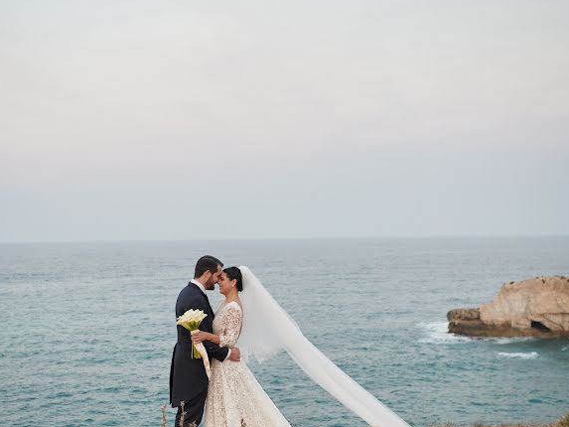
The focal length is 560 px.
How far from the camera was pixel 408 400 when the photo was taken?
30032 mm

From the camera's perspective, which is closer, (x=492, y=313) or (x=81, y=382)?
(x=81, y=382)

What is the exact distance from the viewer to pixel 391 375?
35.3m

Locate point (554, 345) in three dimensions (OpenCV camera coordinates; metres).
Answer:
(21.43, 10.55, 45.19)

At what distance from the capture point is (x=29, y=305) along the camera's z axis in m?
69.6

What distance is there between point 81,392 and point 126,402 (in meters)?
3.67

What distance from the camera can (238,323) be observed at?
7886 mm

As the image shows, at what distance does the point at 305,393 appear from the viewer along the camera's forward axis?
1208 inches

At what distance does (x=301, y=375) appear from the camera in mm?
35316

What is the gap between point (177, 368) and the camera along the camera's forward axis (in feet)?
25.0

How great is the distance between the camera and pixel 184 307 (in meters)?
7.55

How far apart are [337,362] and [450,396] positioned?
9021 millimetres

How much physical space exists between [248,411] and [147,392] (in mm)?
24641

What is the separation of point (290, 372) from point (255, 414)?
29089mm

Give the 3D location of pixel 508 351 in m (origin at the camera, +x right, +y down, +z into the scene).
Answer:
(17.27, 10.68, 43.62)

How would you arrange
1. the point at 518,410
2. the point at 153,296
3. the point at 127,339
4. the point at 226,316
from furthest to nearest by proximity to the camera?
1. the point at 153,296
2. the point at 127,339
3. the point at 518,410
4. the point at 226,316

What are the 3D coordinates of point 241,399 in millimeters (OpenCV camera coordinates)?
(-615, 2677, 7880)

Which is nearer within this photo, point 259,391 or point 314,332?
point 259,391

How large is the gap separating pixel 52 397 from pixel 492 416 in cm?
2318

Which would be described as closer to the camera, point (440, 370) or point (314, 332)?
point (440, 370)

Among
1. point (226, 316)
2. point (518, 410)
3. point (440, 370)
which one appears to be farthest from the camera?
point (440, 370)

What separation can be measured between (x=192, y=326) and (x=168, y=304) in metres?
62.5

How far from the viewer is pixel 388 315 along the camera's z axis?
2404 inches
